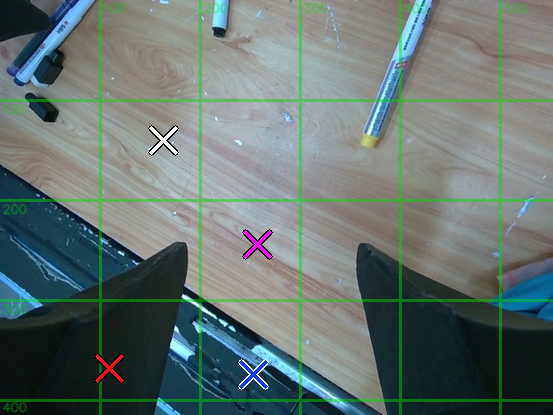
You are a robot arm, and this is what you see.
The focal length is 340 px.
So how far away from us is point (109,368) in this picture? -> 3.1 inches
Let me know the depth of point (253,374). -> 11.3 inches
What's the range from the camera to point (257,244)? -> 10.4 inches
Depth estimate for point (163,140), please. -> 11.0 inches
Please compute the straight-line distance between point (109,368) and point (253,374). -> 9.2 inches
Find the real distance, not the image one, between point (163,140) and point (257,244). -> 4.6 inches
